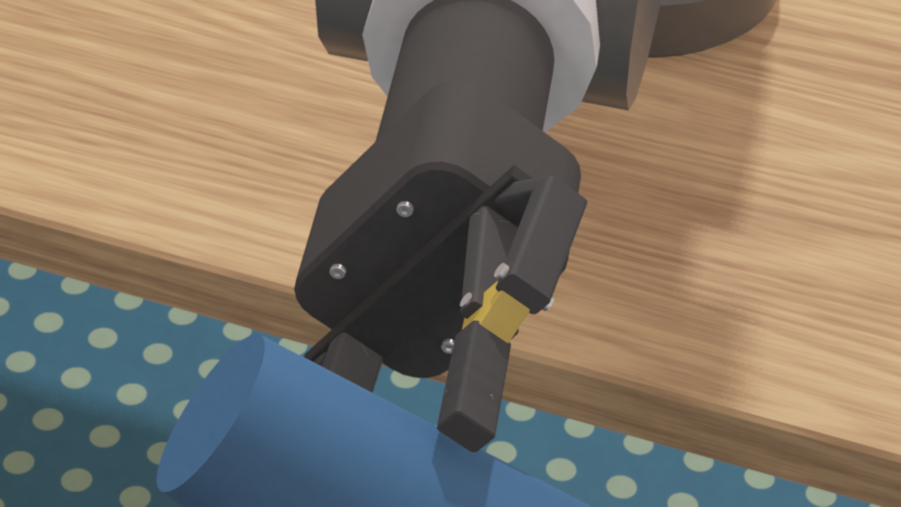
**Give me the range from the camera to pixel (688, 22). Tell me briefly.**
0.947 m, roughly.

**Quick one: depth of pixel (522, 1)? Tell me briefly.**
0.737 m from the camera.

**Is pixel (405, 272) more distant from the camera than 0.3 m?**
Yes

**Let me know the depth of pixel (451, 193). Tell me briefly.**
About 0.641 m from the camera.

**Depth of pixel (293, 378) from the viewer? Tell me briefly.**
Roughly 0.563 m.

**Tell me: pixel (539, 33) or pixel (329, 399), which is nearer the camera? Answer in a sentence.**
Pixel (329, 399) is in front.

